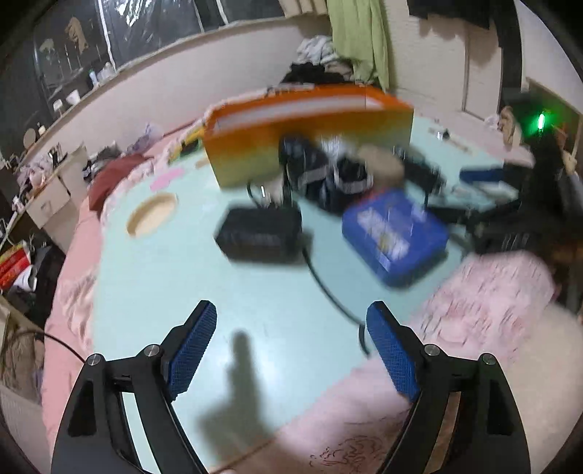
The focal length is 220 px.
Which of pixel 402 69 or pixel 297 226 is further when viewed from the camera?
pixel 402 69

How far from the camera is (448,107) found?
69.9 centimetres

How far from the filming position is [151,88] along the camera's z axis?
93.4 cm

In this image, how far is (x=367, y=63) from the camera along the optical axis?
2.892 ft

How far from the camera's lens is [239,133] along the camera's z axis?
0.564 feet

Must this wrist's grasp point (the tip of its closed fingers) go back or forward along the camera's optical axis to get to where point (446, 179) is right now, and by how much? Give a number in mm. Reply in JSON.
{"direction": "forward", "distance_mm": 45}

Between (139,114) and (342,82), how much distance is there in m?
1.240

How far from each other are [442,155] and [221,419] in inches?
12.41

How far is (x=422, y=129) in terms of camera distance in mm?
259

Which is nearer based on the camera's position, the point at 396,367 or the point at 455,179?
the point at 396,367

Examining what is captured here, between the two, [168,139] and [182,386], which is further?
[168,139]

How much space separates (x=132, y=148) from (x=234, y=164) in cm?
129.1

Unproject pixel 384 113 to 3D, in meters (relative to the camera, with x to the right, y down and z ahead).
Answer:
(0.094, -0.134, 0.182)

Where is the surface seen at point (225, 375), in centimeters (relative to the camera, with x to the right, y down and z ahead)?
(-3.4, 6.7, 10.2)

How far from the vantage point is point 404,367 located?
0.063 meters

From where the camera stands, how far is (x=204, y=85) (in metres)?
1.054

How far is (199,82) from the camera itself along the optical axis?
3.376 feet

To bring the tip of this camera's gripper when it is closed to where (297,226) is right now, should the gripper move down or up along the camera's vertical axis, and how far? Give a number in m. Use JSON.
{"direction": "up", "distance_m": 0.048}

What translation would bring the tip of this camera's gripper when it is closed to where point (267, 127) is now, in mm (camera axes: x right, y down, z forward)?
(-19, -138, 43)

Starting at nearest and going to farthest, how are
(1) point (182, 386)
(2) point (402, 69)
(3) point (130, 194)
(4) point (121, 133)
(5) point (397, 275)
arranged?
(1) point (182, 386) → (5) point (397, 275) → (3) point (130, 194) → (2) point (402, 69) → (4) point (121, 133)

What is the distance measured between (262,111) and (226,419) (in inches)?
13.00

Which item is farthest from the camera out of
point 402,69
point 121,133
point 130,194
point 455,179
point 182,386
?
point 121,133

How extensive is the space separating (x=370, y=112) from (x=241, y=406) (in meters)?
0.248

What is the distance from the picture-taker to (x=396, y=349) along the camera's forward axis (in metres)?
0.070

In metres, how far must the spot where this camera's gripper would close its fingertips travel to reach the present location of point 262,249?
0.038

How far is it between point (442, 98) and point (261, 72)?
1.060m

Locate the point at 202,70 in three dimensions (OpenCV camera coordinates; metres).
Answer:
(-0.528, -1.073, 0.981)
